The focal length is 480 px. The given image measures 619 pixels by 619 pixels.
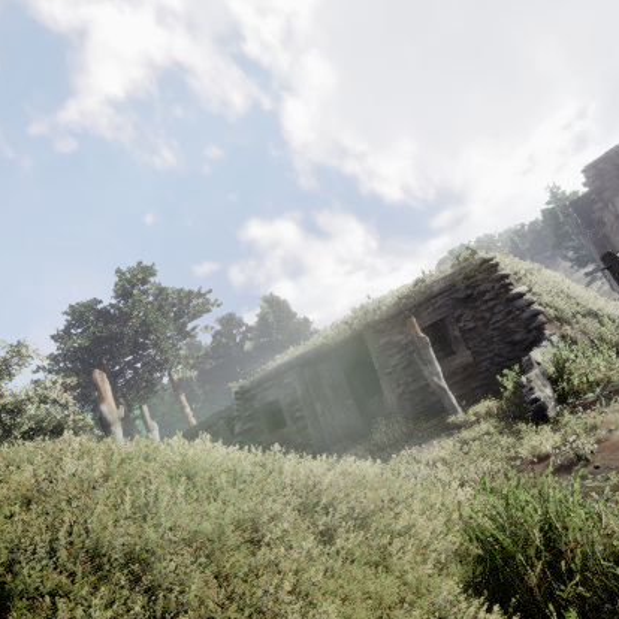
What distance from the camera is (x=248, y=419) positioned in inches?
563

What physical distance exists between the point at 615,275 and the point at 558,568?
557 centimetres

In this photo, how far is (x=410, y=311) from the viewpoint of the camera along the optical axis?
11235 mm

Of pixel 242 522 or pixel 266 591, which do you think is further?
pixel 242 522

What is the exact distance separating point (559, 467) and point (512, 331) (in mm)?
5169

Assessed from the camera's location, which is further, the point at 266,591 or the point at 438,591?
the point at 438,591

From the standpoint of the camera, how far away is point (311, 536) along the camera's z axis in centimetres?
270

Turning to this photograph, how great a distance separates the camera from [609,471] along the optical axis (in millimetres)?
4338

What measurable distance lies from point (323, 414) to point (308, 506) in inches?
399

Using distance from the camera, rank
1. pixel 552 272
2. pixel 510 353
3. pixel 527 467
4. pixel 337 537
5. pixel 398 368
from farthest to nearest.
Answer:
1. pixel 552 272
2. pixel 398 368
3. pixel 510 353
4. pixel 527 467
5. pixel 337 537

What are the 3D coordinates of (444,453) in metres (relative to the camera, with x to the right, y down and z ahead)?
(2.08, 2.23, 7.12)

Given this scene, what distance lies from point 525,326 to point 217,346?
45.4 meters

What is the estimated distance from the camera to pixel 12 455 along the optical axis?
2.81m

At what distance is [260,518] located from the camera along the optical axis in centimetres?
259

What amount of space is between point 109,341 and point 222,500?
30.6 metres

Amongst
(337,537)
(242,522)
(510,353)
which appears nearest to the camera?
(242,522)

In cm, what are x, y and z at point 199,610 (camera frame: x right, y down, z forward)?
(-47, 131, 203)

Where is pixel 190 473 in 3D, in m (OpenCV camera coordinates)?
(-0.76, 1.07, 3.07)

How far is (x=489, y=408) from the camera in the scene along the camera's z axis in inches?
340

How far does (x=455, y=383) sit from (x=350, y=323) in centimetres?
308

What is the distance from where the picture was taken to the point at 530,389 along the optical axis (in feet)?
22.6

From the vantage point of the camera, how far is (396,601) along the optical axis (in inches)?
98.1

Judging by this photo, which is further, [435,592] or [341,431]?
[341,431]
